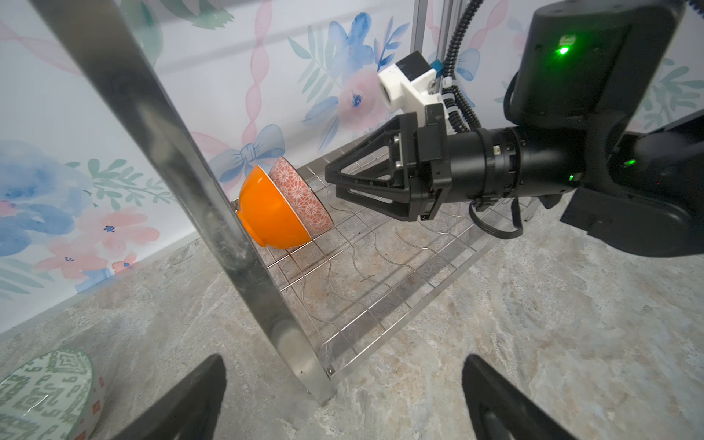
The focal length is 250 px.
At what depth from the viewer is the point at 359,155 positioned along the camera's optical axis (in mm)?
211

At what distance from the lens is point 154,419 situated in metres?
0.064

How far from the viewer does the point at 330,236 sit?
408 mm

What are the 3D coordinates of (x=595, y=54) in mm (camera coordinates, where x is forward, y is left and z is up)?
(129, -130, 84)

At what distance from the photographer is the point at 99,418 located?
0.250 metres

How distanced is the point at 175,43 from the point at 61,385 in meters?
0.410

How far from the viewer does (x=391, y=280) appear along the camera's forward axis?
0.347m

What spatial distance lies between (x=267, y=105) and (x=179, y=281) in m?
0.307

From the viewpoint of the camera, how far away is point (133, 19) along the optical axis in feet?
0.972

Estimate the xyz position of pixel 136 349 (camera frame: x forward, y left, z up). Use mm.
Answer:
(319, 273, -150)

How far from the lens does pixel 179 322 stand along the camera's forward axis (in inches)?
13.28

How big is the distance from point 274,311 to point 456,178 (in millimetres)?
157

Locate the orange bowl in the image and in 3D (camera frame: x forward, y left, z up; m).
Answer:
(270,215), at (0.288, 0.089, 0.010)

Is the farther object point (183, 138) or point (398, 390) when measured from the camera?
point (398, 390)

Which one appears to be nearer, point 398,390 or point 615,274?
point 398,390

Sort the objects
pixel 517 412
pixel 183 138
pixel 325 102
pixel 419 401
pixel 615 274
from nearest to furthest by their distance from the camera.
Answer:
pixel 517 412, pixel 183 138, pixel 419 401, pixel 615 274, pixel 325 102

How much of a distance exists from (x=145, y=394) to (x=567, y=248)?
0.573m

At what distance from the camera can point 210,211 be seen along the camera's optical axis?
0.416ft
